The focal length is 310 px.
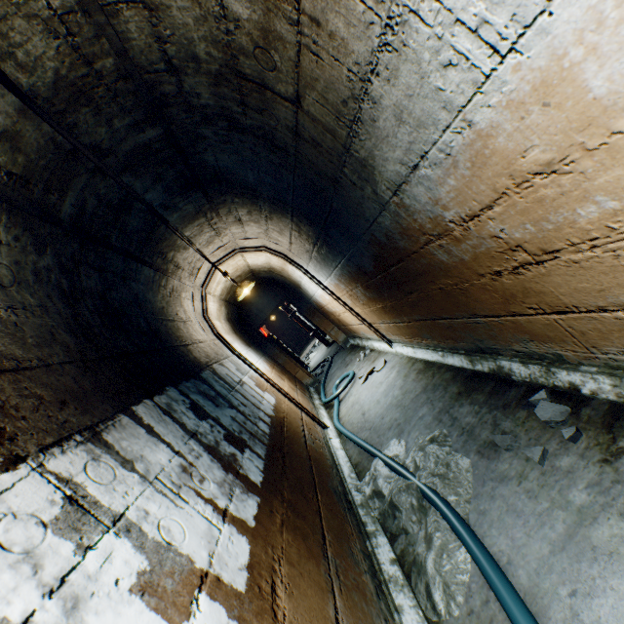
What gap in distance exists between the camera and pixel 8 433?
96cm

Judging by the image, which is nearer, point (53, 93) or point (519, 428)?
point (53, 93)

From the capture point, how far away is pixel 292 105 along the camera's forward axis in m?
1.58

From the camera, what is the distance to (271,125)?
6.03 ft

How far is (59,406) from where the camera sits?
121 cm

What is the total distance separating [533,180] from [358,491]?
2853mm

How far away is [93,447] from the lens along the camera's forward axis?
1.16m

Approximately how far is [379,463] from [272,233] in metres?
2.92

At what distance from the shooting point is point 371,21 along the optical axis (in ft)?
3.22

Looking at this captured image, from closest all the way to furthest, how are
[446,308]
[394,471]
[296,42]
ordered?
[296,42] → [446,308] → [394,471]

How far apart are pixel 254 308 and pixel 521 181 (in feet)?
24.8

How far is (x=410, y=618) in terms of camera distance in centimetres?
164

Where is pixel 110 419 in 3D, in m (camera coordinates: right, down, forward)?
(-0.88, 0.47, 1.37)

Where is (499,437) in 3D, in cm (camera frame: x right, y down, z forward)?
(121, 81, 202)

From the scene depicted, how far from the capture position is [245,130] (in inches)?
78.2

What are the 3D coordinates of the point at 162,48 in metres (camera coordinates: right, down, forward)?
(-0.69, -1.22, 1.44)

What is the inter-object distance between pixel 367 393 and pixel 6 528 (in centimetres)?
441

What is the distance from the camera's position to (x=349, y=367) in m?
6.81

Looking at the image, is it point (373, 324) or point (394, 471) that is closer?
point (394, 471)

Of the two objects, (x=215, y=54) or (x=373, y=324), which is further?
(x=373, y=324)

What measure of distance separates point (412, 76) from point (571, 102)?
18.7 inches

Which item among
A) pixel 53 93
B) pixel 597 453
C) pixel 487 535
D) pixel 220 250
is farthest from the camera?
pixel 220 250

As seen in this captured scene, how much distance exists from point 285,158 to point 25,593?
2.23 meters
